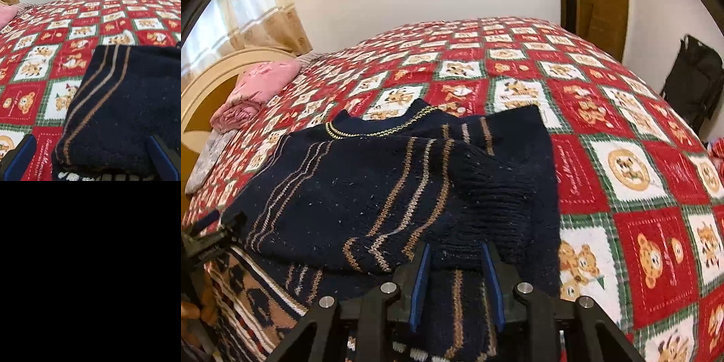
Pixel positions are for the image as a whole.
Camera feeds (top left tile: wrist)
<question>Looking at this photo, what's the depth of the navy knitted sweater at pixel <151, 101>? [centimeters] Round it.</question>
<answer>It's 13 cm away.</answer>
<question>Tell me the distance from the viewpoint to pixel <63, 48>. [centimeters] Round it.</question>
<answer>The depth is 32 cm.</answer>
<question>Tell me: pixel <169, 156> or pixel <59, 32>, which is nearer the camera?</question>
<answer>The nearer one is pixel <169, 156>.</answer>
